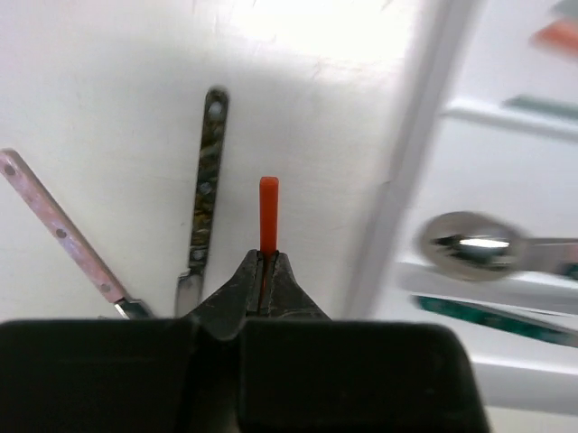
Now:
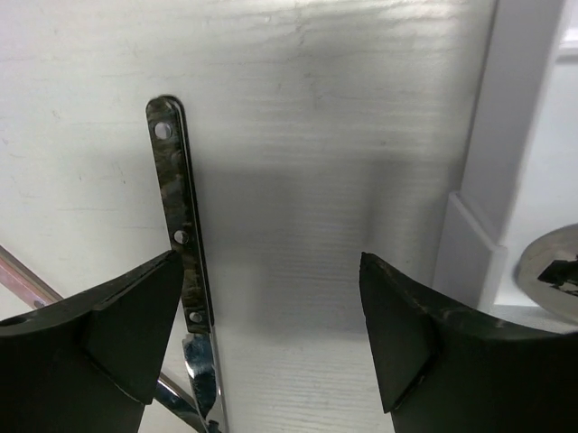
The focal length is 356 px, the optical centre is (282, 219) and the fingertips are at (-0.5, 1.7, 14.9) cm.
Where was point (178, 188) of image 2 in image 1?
[213, 152]
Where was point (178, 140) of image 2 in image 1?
[222, 119]
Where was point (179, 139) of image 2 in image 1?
[223, 119]
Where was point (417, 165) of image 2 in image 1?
[367, 155]
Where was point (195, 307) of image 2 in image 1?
[199, 246]
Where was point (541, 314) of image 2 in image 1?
[430, 269]
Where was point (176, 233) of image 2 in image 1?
[203, 184]
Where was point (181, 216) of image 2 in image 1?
[209, 172]
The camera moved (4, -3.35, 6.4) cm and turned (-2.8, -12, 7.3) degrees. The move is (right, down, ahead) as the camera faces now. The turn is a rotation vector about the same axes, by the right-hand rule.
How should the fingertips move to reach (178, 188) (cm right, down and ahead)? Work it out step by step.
In image 1: (213, 152)
Lens distortion: small
Corrected for the turn = (213, 152) rotated by (2.8, 12, -7.3) degrees = (279, 140)
Disparity in x = 279 - 178 = 101 px
Pixels from centre = 279 - 282 = -3 px
Depth = (focal length · move right - pixels from centre · move ahead) / disparity = (356 · 4 - (-3) · 6.4) / 101 = (1424 - (-19.2)) / 101 = 1443.2 / 101 = 14.3 cm
Right of the camera = (x - centre x) · depth / focal length = (178 - 282) · 14.3 / 356 = -4.2 cm
Down from the camera = (y - centre y) · depth / focal length = (188 - 219) · 14.3 / 356 = -1.2 cm
Offset = (right, down, depth) - fingertips = (-4.2, -1.2, 14.3) - (-0.5, 1.7, 14.9) = (-3.7, -2.9, -0.6) cm
Between the fingers? no
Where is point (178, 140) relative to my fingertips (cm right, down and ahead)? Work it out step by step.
In image 1: (222, 119)
Lens distortion: small
Corrected for the turn = (222, 119) rotated by (2.8, 12, -7.3) degrees = (283, 106)
Disparity in x = 283 - 178 = 105 px
Pixels from centre = 283 - 282 = 1 px
Depth = (focal length · move right - pixels from centre · move ahead) / disparity = (356 · 4 - 1 · 6.4) / 105 = (1424 - 6.4) / 105 = 1417.6 / 105 = 13.5 cm
Right of the camera = (x - centre x) · depth / focal length = (178 - 282) · 13.5 / 356 = -3.9 cm
Down from the camera = (y - centre y) · depth / focal length = (140 - 219) · 13.5 / 356 = -3.0 cm
Offset = (right, down, depth) - fingertips = (-3.9, -3.0, 13.5) - (-0.5, 1.7, 14.9) = (-3.4, -4.7, -1.4) cm
Between the fingers? no
